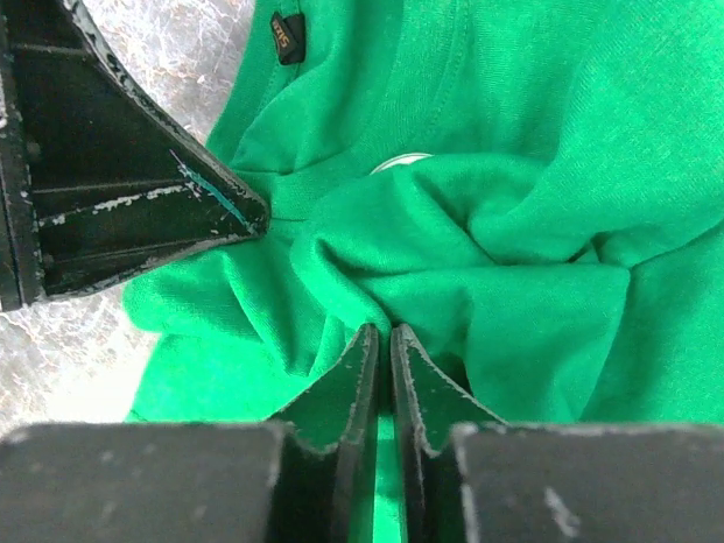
### Tell me the distance between the camera and the point at (360, 296).
A: 6.7 centimeters B: 14.4 centimeters
B: 14.4 centimeters

### Tell me the distance between the camera and the point at (296, 218).
A: 12.1 centimeters B: 27.2 centimeters C: 40.9 centimeters D: 18.2 centimeters
D: 18.2 centimeters

### Tell me the distance between the camera and the point at (512, 34).
A: 14.5 centimeters B: 21.5 centimeters
A: 14.5 centimeters

### Tell me the distance between the camera and the point at (34, 474).
A: 6.3 centimeters B: 1.0 centimeters C: 3.4 centimeters D: 1.8 centimeters
C: 3.4 centimeters

### Tell me the distance between the camera and the point at (264, 304).
A: 17.2 centimeters B: 35.0 centimeters
A: 17.2 centimeters

### Tell me the distance between the camera and the point at (187, 73).
A: 10.9 centimeters B: 21.2 centimeters C: 41.4 centimeters
B: 21.2 centimeters

### In this picture, how far from the camera is the point at (689, 493)?
A: 5.5 centimeters B: 3.0 centimeters C: 18.4 centimeters D: 10.1 centimeters
B: 3.0 centimeters

### Please compute the straight-line distance between the point at (689, 493) and the point at (360, 296).
A: 7.5 centimeters B: 4.9 centimeters C: 11.6 centimeters D: 17.9 centimeters
C: 11.6 centimeters

